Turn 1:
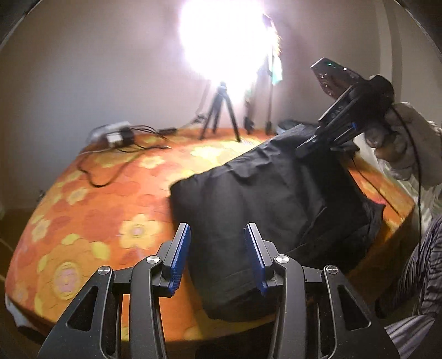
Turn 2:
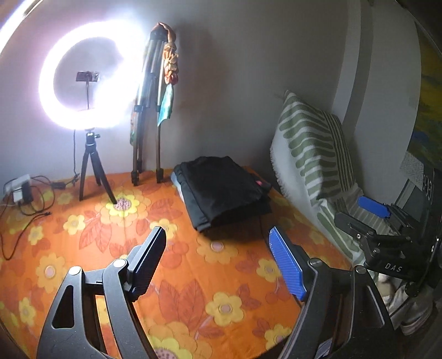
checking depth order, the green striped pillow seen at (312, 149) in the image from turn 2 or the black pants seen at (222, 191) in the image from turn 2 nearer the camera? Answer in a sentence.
Between the black pants seen at (222, 191) in the image from turn 2 and the green striped pillow seen at (312, 149) in the image from turn 2, the nearer to the camera turns out to be the black pants.

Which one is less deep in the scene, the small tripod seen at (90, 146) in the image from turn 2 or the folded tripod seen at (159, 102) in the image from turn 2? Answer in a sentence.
When the small tripod seen at (90, 146) in the image from turn 2 and the folded tripod seen at (159, 102) in the image from turn 2 are compared by distance to the camera, the closer is the small tripod.

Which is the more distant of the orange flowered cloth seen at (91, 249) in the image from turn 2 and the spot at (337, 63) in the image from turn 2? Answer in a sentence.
Seen from the camera, of the orange flowered cloth seen at (91, 249) in the image from turn 2 and the spot at (337, 63) in the image from turn 2 the further one is the spot at (337, 63) in the image from turn 2.

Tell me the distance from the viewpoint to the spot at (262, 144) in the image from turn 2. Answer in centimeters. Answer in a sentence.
The distance between the lens and the spot at (262, 144) in the image from turn 2 is 78.3 cm.

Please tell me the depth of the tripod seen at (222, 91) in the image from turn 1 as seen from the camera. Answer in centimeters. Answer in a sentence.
The range from the camera to the tripod seen at (222, 91) in the image from turn 1 is 45.7 cm.

